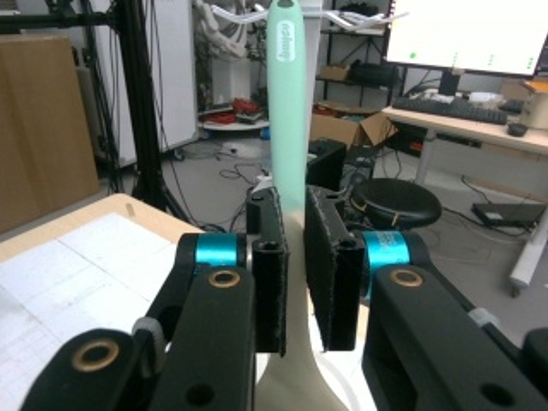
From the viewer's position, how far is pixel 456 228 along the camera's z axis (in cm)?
201.5

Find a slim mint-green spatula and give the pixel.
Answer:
[285, 110]

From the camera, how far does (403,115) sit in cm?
155.5

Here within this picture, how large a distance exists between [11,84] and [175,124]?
122.8cm

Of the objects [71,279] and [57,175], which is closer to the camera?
[71,279]

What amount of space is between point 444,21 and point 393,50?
22.7 cm

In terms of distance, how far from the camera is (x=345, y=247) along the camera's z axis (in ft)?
0.252

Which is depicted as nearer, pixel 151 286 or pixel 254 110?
pixel 151 286

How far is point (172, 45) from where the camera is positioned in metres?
2.569

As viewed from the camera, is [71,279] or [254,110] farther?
[254,110]

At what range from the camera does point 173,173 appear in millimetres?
2578

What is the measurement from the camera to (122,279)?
2.031 ft

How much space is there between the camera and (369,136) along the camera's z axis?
2674 millimetres

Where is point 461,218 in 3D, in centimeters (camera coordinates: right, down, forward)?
(103.2, 7.1, 211.0)

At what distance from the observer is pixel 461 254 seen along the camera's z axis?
1.816 m

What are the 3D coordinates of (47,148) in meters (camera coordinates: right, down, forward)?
(-1.238, -0.313, 1.953)

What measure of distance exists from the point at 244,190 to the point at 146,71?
1.129m

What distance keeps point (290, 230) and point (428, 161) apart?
6.444ft
